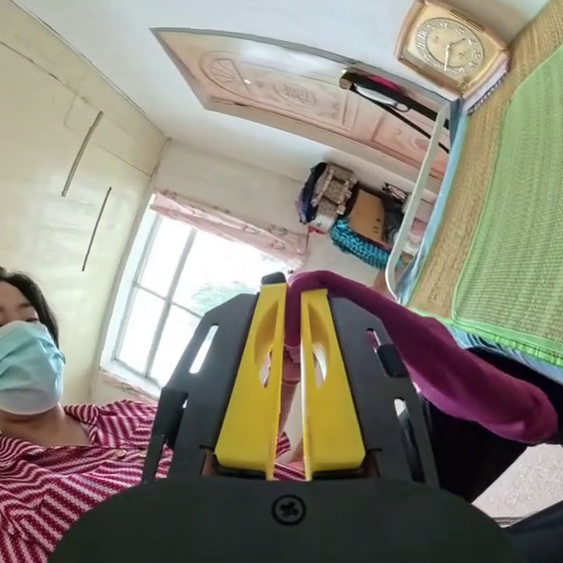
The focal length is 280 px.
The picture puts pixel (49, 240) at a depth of 161 cm.
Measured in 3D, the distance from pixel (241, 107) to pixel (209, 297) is 174 cm.
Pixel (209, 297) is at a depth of 270 cm.
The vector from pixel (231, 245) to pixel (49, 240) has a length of 156 cm.
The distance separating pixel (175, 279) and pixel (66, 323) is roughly 115 cm.
